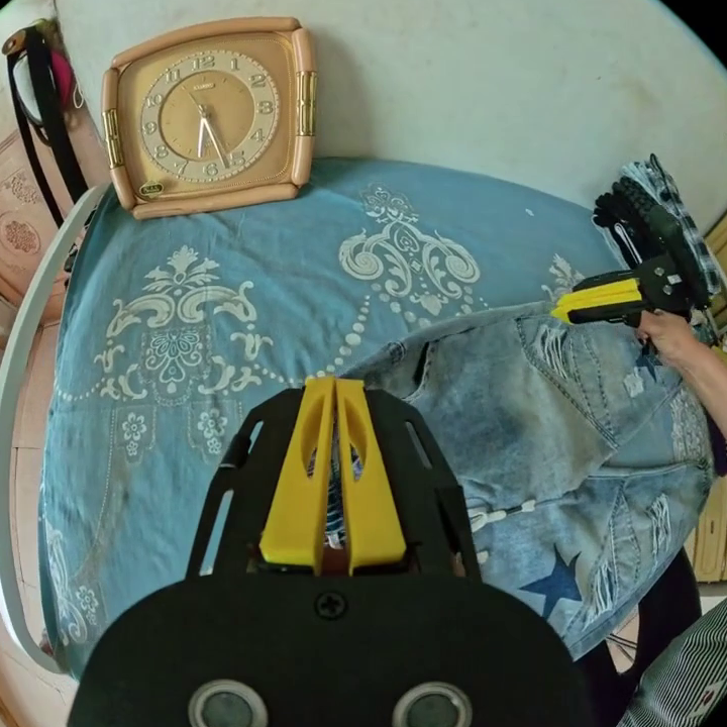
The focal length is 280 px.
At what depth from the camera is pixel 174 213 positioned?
0.471 m

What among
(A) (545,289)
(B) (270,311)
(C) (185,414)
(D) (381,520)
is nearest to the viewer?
(D) (381,520)

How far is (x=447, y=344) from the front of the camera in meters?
0.432

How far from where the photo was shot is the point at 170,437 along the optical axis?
1.031 feet

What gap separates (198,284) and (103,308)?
19.4cm

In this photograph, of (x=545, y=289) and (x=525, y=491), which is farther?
(x=545, y=289)

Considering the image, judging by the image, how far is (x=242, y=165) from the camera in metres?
0.478

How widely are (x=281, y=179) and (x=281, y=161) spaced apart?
4.2 cm

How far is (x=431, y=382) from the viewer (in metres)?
0.397

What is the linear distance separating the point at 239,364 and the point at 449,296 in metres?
0.365

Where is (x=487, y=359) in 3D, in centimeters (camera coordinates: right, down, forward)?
(20.0, -0.8, 43.9)

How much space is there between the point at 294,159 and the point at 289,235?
0.173m

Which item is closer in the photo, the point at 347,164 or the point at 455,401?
the point at 455,401

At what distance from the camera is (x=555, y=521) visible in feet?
1.074

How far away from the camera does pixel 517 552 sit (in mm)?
311

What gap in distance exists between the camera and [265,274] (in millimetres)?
446

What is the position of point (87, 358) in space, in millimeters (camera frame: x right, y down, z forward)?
(-455, -21, 328)

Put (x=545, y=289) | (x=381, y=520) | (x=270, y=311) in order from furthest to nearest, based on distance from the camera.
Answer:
(x=545, y=289) → (x=270, y=311) → (x=381, y=520)

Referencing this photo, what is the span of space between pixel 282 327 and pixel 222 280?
0.146 meters

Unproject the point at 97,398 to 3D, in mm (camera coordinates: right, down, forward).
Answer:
(-406, 43, 310)

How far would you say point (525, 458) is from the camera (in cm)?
36.4

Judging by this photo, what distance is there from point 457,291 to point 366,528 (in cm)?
49.5

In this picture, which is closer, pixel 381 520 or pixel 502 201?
pixel 381 520
